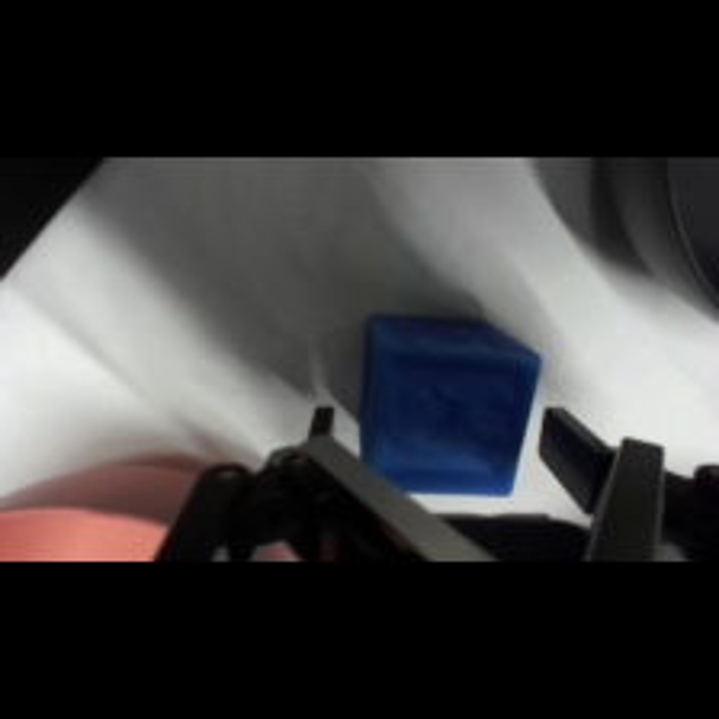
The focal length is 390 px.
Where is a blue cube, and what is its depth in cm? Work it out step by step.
Location: (444, 402)
Edge pixels: (365, 401), (528, 413)
Span in the image = √((528 - 365)² + (413 - 401)²) = 163 px
Physical span ≈ 5.6 cm
Depth = focal length × physical span / span in the image = 390 × 5.6 / 163 = 13.4 cm
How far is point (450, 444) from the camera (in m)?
0.13
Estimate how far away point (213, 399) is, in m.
0.17
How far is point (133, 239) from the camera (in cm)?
15.3
